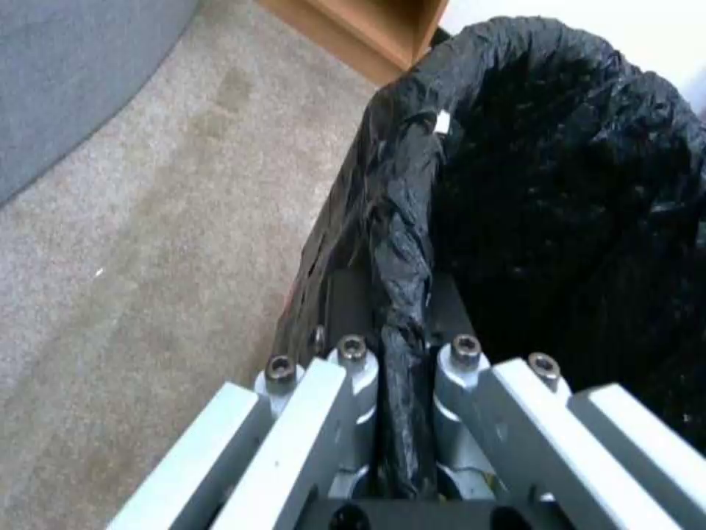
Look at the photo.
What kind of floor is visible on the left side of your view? Beige carpet
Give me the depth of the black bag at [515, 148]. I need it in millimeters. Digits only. 178
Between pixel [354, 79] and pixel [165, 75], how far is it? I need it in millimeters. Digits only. 379
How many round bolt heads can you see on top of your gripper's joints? Four bolt heads
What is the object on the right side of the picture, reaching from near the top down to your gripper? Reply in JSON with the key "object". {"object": "bin lined with a black plastic bag"}
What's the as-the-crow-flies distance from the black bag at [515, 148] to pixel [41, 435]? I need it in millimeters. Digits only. 384
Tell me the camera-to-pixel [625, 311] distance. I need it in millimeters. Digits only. 210
